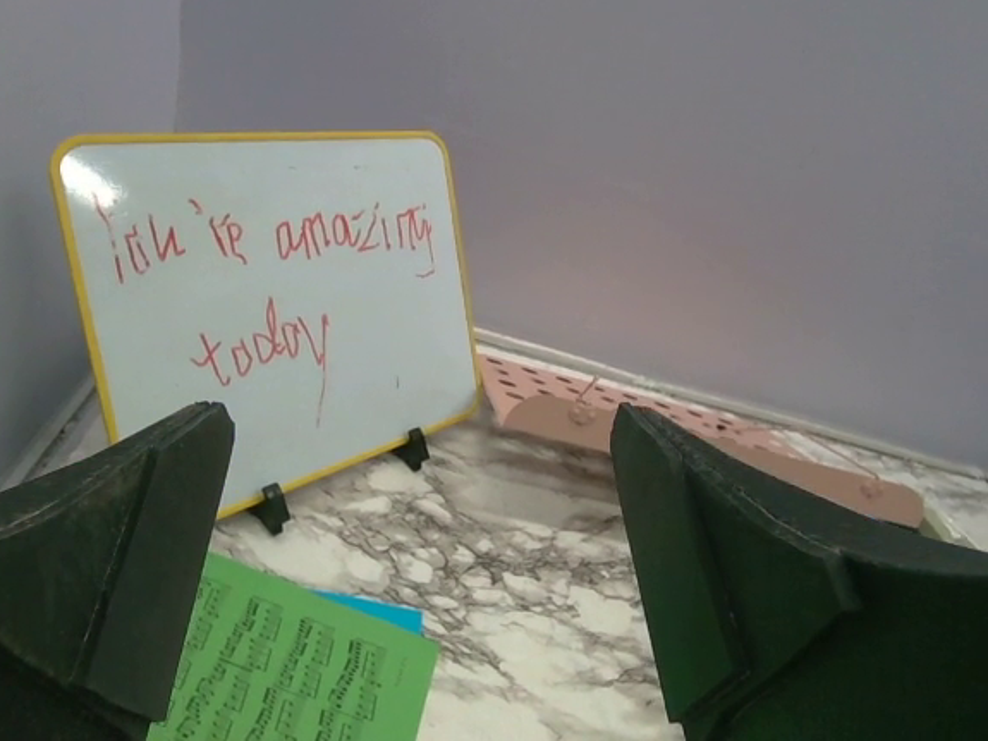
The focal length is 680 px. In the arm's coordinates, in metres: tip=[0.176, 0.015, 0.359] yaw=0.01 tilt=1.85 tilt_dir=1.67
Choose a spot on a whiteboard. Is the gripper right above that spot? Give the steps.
Whiteboard: at (270, 275)
Where the gripper would land: below the image
Error right in the image ≈ -0.086 m
Error up in the image ≈ 0.350 m
Image right, in the arm's axes = (cos(yaw), sin(yaw)) = (cos(0.01), sin(0.01)) = (1.000, 0.010)
Image up, in the arm's axes = (-sin(yaw), cos(yaw)) = (-0.010, 1.000)
Move = error right · image right + error up · image up = -0.086 · (1.000, 0.010) + 0.350 · (-0.010, 1.000) = (-0.089, 0.349) m
Target = tip + move = (0.176, 0.015) + (-0.089, 0.349) = (0.087, 0.364) m
Distance to move = √((-0.089)² + 0.349²) = 0.360 m
Lined up (within 0.02 m)? 0.360 ≥ 0.02, so no
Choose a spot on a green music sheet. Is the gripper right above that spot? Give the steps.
Green music sheet: at (282, 664)
Where the gripper would land: below the image
Error right in the image ≈ -0.009 m
Error up in the image ≈ 0.138 m
Image right, in the arm's axes = (cos(yaw), sin(yaw)) = (cos(0.01), sin(0.01)) = (1.000, 0.010)
Image up, in the arm's axes = (-sin(yaw), cos(yaw)) = (-0.010, 1.000)
Move = error right · image right + error up · image up = -0.009 · (1.000, 0.010) + 0.138 · (-0.010, 1.000) = (-0.010, 0.138) m
Target = tip + move = (0.176, 0.015) + (-0.010, 0.138) = (0.166, 0.153) m
Distance to move = √((-0.010)² + 0.138²) = 0.138 m
Lined up (within 0.02 m)? 0.138 ≥ 0.02, so no
